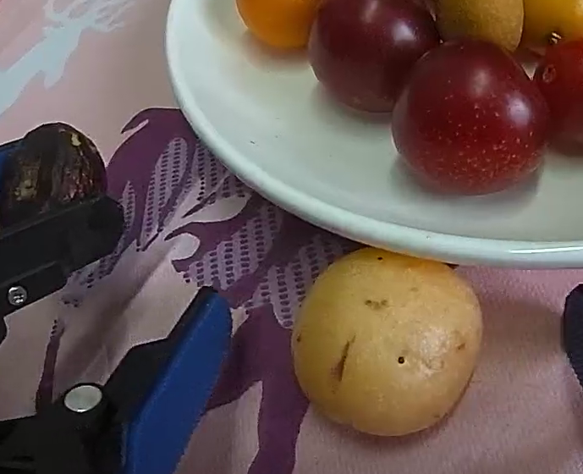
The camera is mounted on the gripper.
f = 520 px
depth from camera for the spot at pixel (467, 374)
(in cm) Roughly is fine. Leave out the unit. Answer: 10
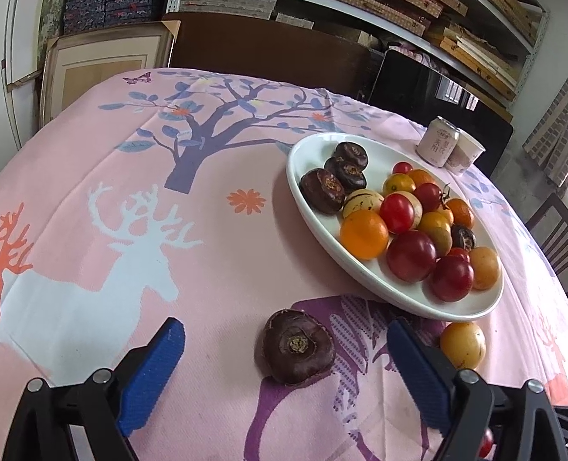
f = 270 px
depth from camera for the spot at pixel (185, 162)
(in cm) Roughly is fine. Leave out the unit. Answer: 25
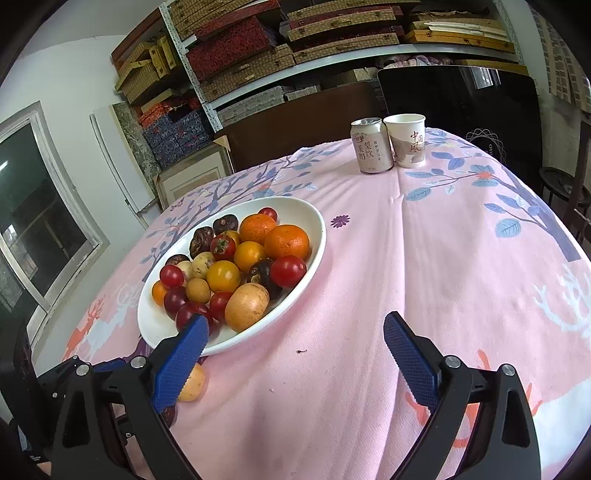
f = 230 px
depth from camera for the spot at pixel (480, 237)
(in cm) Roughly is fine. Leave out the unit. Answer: 17
